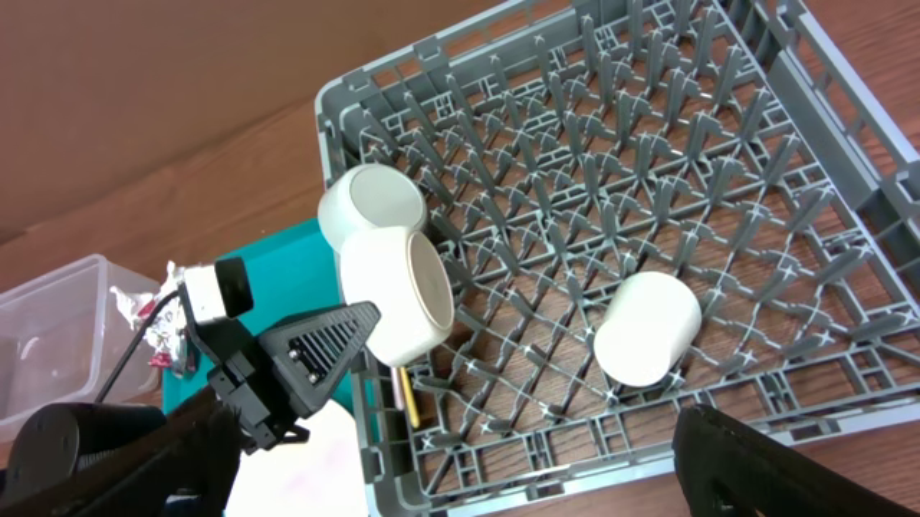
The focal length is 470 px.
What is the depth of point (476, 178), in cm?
55.5
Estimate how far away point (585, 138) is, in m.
0.529
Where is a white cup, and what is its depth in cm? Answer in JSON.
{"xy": [653, 318], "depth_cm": 35.0}
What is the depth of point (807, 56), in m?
0.436
